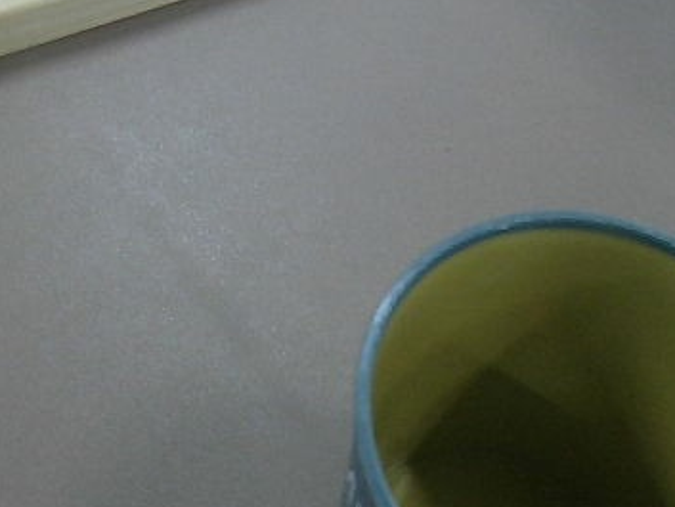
closer one (the spot at (586, 496), the spot at (551, 255)) ... the spot at (551, 255)
depth at the spot at (498, 64) ... 0.336 metres
distance from camera to the spot at (467, 351) ... 0.193 metres
nearest pick (the spot at (404, 299), the spot at (138, 226)) ... the spot at (404, 299)
